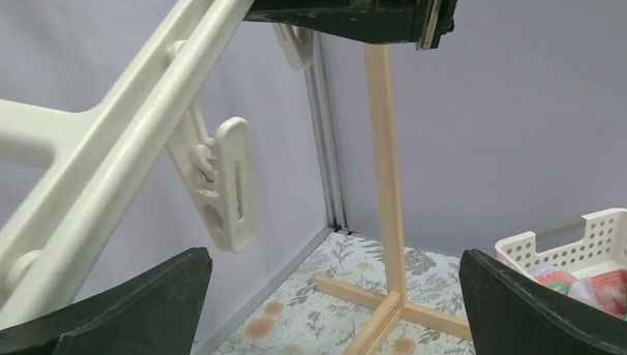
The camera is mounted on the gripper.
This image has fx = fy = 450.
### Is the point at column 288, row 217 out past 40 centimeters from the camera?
yes

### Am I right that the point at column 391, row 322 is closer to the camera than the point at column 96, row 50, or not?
no

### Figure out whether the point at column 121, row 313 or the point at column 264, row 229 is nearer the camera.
point at column 121, row 313

